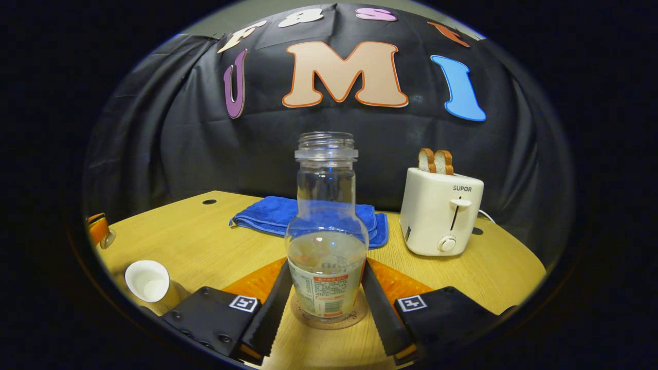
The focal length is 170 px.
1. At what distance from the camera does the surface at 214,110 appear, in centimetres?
51.0 centimetres.
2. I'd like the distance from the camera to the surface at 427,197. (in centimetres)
22.9 centimetres.
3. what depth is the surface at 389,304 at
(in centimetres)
6.6 centimetres.
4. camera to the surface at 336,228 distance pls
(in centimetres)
9.9 centimetres.
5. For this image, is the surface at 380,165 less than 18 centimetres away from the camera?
No.
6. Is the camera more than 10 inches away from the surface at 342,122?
Yes.
